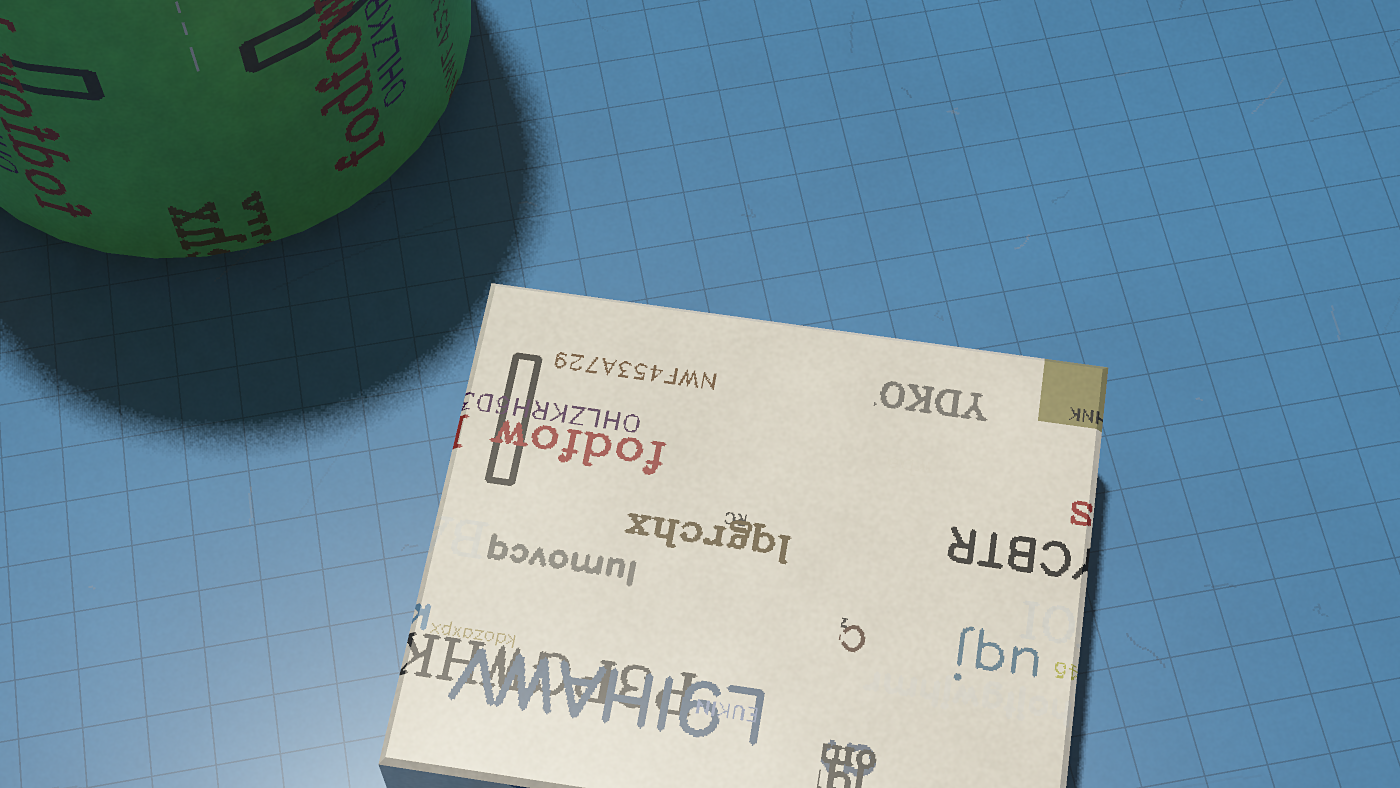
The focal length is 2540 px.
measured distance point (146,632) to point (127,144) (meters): 0.066
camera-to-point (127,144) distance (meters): 0.342
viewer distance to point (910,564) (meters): 0.322
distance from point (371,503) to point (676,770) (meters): 0.071
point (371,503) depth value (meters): 0.356
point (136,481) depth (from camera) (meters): 0.358
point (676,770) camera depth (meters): 0.309
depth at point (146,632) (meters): 0.347
